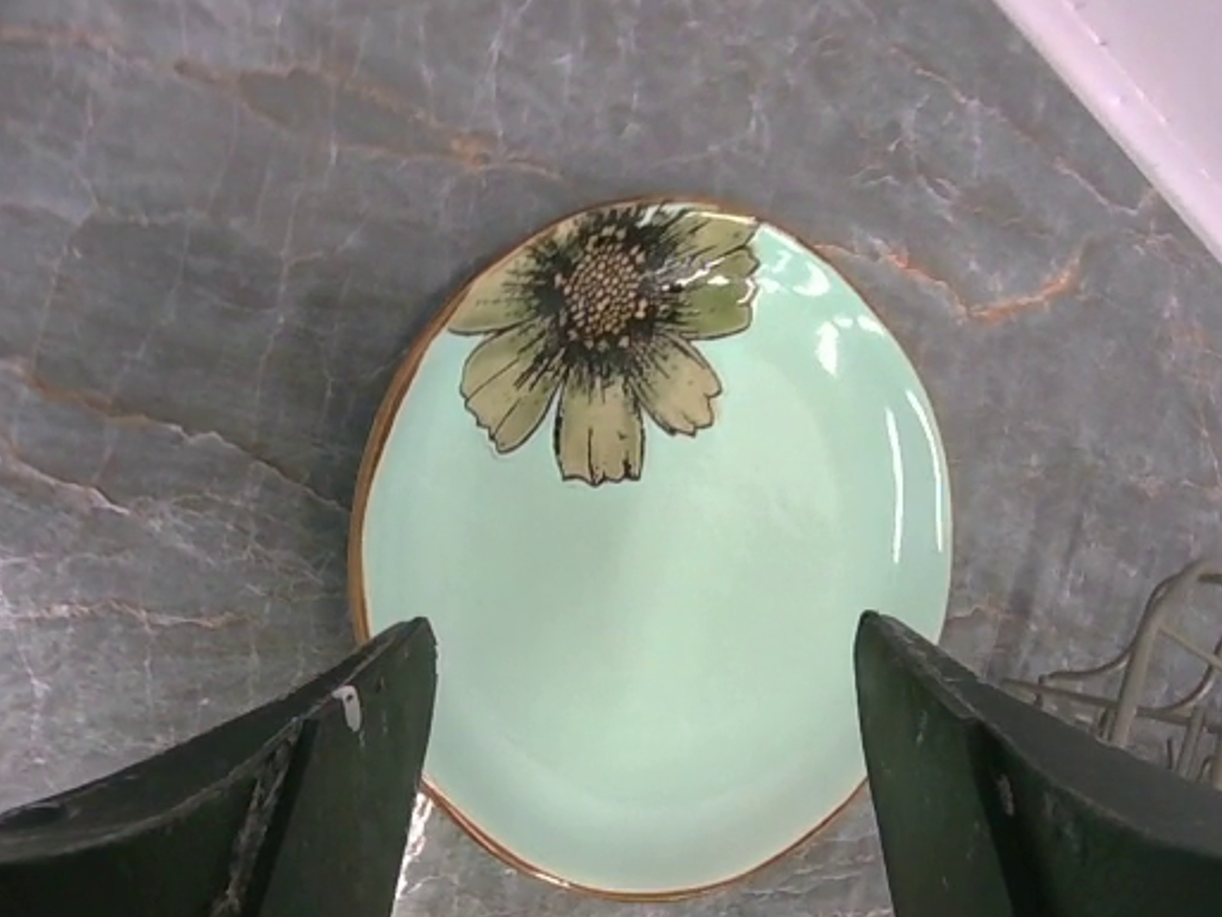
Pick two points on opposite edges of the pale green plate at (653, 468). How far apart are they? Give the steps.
True size: about 19.3 cm
Edge pixels: (491, 846), (802, 243)
Size in the image = sqrt((802 - 491)^2 + (846 - 243)^2) = 678 px
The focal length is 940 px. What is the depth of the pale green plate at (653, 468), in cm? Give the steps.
Distance = focal length * true size / size in the image = 940 * 19.3 / 678 = 26.8 cm
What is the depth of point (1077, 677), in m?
0.40
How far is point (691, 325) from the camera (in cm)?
27.6
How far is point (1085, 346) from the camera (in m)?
0.39
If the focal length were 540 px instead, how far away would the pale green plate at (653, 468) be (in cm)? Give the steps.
Distance = focal length * true size / size in the image = 540 * 19.3 / 678 = 15.4 cm
